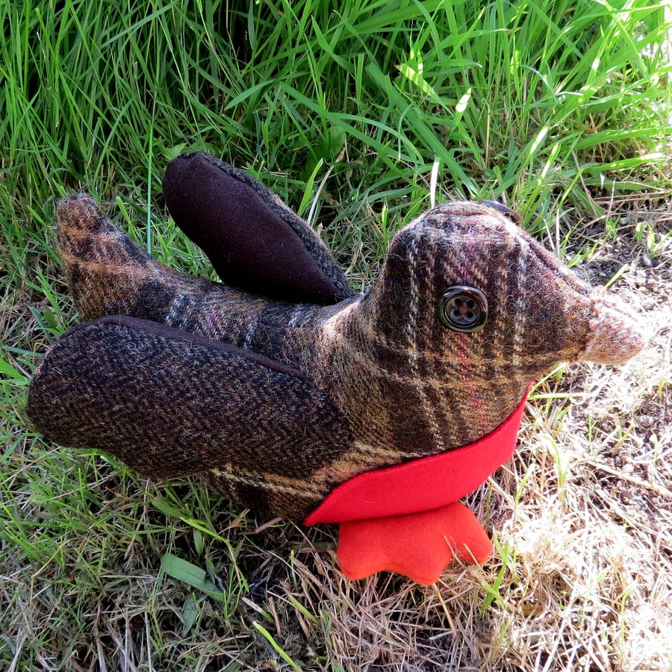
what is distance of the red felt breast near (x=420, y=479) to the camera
approx. 49 centimeters

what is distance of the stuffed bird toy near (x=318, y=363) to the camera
approx. 48 centimeters

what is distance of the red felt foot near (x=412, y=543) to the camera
approx. 52 centimeters

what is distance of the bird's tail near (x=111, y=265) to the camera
approx. 52 centimeters

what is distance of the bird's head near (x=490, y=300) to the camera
approx. 43 centimeters

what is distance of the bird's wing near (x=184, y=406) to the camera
approx. 47 centimeters

